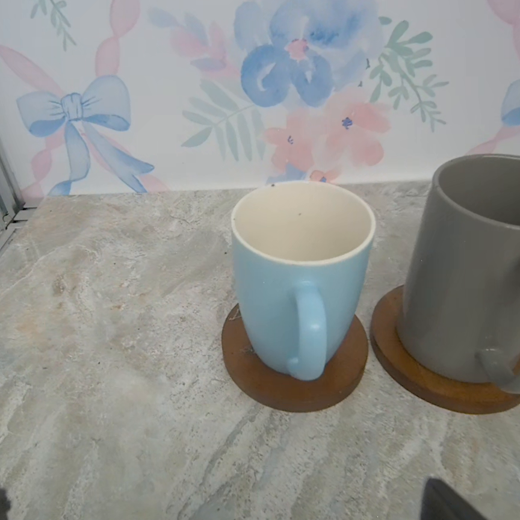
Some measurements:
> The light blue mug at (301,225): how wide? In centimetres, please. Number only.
7.4
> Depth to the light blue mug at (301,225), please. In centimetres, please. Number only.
27.9
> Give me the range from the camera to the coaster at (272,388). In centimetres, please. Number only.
27.8
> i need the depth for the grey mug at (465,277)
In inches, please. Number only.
8.8
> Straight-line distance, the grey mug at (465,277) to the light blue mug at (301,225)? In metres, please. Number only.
0.101
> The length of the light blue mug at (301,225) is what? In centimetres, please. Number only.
11.9
